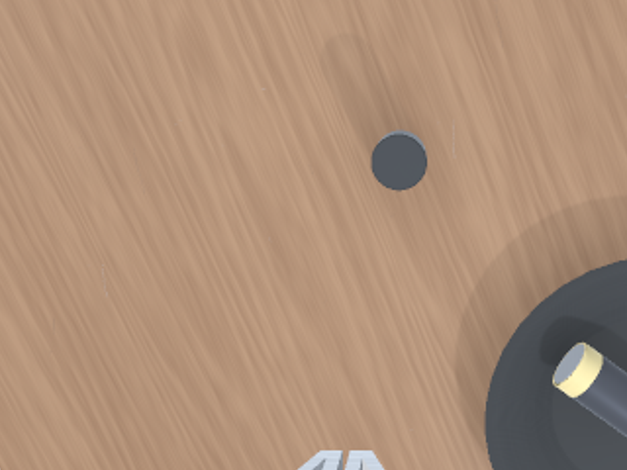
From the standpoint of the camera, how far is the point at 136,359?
451 millimetres

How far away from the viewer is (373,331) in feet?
1.421

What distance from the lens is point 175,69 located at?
42.3 cm

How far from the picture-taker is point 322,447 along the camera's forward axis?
0.448 meters

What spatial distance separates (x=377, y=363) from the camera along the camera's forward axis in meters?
0.436

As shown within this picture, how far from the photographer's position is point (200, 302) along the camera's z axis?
0.442m

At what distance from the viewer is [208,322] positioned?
443mm

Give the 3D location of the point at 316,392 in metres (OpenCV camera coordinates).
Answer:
(0.002, 0.083, 0.443)

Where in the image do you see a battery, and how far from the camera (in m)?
[608,392], 0.390 m

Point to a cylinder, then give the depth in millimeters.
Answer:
(398, 161), 382 millimeters

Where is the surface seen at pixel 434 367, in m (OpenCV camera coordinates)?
(0.062, 0.069, 0.433)

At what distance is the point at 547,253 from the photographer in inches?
16.34
